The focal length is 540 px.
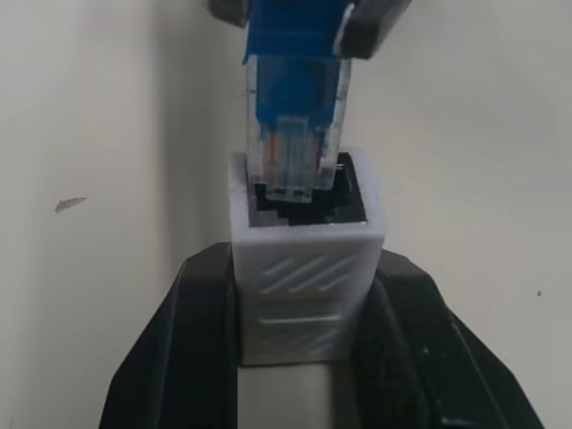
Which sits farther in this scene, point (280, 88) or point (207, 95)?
point (207, 95)

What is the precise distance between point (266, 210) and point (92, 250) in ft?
0.16

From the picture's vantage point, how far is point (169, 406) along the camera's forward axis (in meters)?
0.06

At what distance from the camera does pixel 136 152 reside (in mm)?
122

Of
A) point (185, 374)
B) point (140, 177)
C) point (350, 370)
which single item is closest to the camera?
point (185, 374)

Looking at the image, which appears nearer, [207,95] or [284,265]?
[284,265]

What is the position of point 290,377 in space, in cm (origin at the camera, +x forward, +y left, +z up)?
(9.3, -0.1, -2.8)

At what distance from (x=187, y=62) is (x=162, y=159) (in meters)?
0.03

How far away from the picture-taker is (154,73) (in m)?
0.14

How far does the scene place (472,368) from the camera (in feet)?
0.21

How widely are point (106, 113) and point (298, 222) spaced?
0.07 metres

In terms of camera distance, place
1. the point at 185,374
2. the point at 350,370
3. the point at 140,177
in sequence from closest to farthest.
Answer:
the point at 185,374, the point at 350,370, the point at 140,177

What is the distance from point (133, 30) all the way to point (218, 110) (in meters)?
0.04

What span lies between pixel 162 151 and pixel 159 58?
33 millimetres

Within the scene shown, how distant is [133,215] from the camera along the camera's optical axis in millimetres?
112

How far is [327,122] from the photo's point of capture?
0.220ft

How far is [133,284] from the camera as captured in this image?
4.06 inches

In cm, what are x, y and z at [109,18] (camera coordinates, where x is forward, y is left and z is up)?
(14.9, 5.0, 5.6)

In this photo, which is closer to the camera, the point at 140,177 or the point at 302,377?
the point at 302,377

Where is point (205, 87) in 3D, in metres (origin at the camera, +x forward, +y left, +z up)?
(0.135, 0.020, 0.032)

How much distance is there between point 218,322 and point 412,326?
0.03 meters

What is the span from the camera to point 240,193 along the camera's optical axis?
0.251 feet

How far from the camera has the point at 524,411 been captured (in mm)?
63
